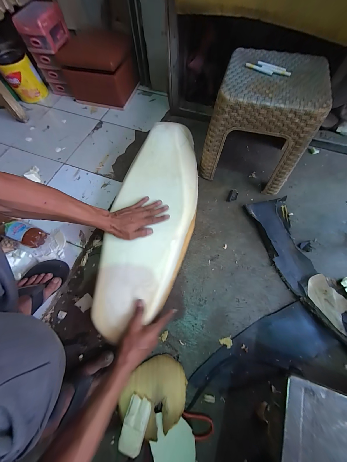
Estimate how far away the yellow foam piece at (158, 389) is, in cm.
41.4
